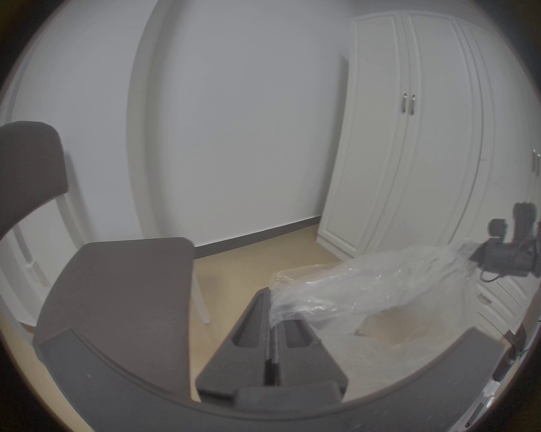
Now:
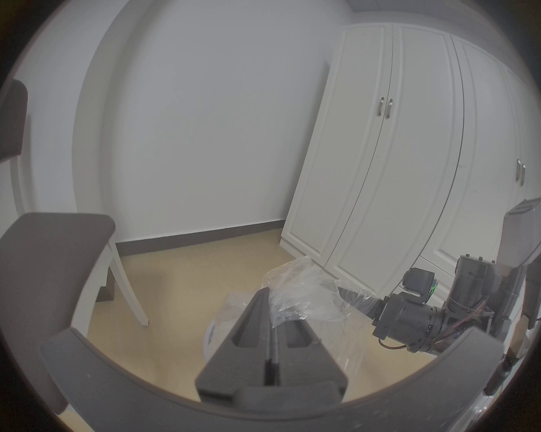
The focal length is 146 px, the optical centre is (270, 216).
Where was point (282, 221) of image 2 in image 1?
[317, 218]
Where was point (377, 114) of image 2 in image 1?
[401, 112]
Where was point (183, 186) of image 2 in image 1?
[228, 197]
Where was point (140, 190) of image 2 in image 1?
[190, 205]
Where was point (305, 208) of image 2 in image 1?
[339, 206]
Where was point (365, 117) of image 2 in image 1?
[389, 115]
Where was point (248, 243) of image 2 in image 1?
[288, 241]
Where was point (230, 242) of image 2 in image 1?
[271, 241]
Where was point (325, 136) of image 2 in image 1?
[353, 136]
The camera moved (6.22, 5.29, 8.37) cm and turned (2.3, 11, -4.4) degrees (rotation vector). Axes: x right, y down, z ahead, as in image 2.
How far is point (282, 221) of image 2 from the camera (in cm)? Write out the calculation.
Same point in image 1: (317, 218)
Lens distortion: small
Corrected for the turn = (317, 218) rotated by (-2.3, -11, 4.4) degrees = (287, 226)
Parallax in x = 287 - 282 = 5 px, too small to triangulate
Estimated depth ≈ 138.0 cm
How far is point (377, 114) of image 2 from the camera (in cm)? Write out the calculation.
Same point in image 1: (401, 112)
Lens distortion: too large to triangulate
Estimated depth ≈ 53.5 cm
